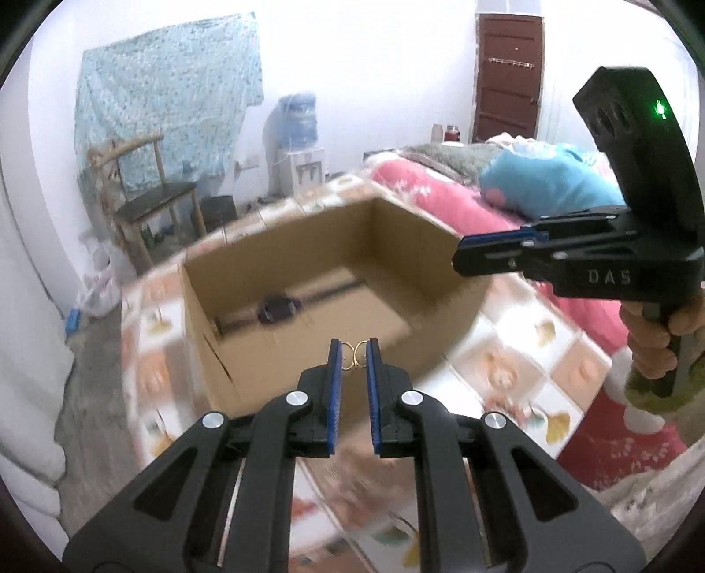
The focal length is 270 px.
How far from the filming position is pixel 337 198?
0.635 m

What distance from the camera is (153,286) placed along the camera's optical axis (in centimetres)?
41.3

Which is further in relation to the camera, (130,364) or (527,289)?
(527,289)

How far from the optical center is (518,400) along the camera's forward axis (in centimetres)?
25.0

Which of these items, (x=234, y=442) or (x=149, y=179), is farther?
(x=149, y=179)

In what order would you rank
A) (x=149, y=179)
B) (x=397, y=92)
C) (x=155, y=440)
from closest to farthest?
(x=155, y=440) → (x=149, y=179) → (x=397, y=92)

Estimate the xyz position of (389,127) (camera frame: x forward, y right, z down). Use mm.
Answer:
(2069, 301, -1334)

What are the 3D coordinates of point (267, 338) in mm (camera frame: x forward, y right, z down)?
(329, -113, 74)

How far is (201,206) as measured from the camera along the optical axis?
1398 millimetres

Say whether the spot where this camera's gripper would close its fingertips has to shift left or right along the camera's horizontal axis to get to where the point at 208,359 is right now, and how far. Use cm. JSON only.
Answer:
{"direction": "left", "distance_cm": 12.8}

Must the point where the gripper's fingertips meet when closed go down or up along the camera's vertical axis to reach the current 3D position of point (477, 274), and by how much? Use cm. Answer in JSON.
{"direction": "up", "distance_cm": 3.8}

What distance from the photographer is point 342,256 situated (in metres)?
0.423

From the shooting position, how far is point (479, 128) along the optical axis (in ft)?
8.145

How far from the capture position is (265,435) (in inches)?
2.50

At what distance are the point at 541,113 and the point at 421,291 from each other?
2785 millimetres

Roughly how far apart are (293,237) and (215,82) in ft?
5.486

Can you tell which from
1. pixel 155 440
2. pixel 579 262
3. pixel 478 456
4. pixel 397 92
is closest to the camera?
pixel 478 456

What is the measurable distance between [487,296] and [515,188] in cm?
30.0

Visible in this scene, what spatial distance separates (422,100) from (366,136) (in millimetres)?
721

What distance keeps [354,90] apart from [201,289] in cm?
206.3

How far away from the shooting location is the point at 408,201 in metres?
0.655

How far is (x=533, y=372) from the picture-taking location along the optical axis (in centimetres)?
27.5

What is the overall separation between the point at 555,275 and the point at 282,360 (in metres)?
0.289

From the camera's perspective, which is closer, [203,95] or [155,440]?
[155,440]

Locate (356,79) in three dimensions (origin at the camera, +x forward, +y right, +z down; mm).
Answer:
(1671, 9, -1556)

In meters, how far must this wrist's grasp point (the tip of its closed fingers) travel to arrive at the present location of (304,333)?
0.218

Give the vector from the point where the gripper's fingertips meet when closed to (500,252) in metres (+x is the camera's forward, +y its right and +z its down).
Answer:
(0.004, 0.081, -0.050)
